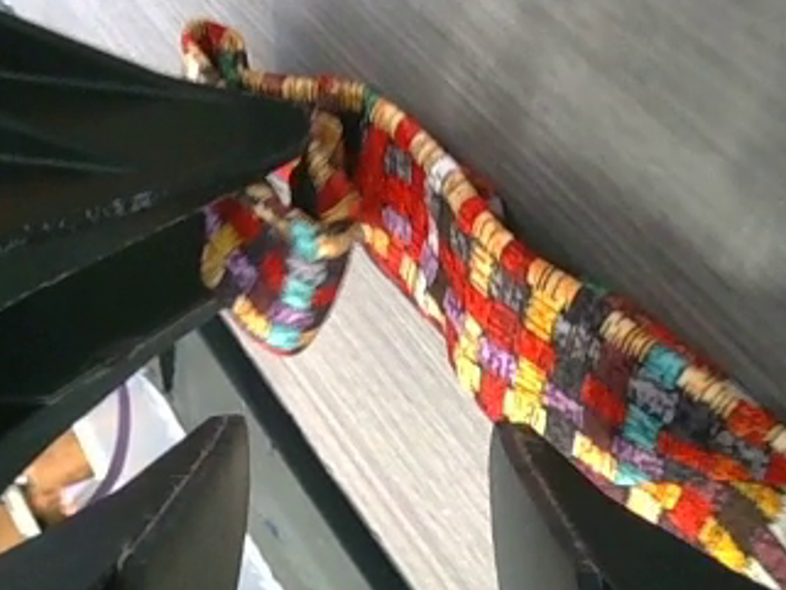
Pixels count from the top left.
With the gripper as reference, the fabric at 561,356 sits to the right.
